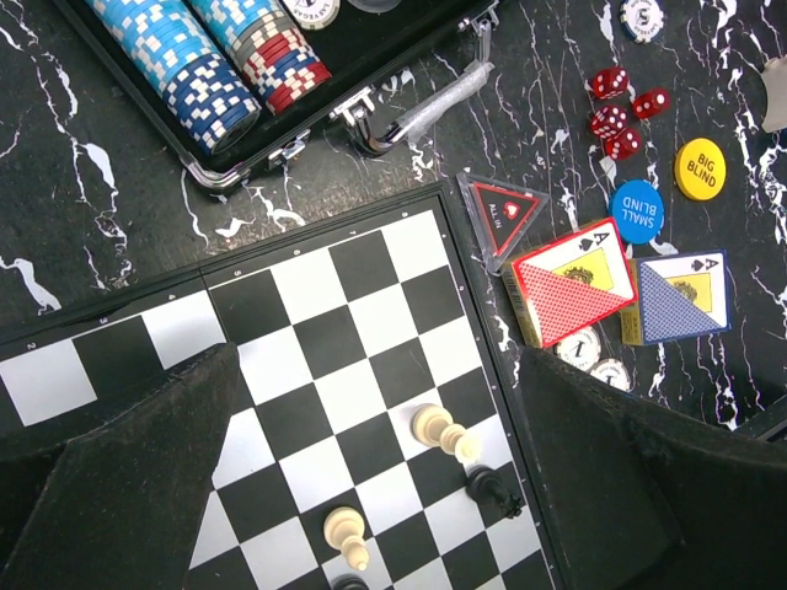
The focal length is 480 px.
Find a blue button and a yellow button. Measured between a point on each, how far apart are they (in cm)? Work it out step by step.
Blue button: at (637, 212), depth ≈ 37.3 cm
Yellow button: at (700, 169), depth ≈ 39.1 cm
Gap across the image ≈ 7.3 cm
Depth gap = 39.1 − 37.3 = 1.8 cm
Straight-line distance = √(gap across the image² + depth gap²) = √(7.3² + 1.8²) = 7.5 cm
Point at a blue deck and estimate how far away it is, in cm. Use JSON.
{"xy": [680, 295], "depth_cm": 36.8}
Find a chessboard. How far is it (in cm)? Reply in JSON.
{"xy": [332, 332], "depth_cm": 28.7}
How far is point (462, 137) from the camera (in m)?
0.33
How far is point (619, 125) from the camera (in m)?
0.35
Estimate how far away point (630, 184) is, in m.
0.37
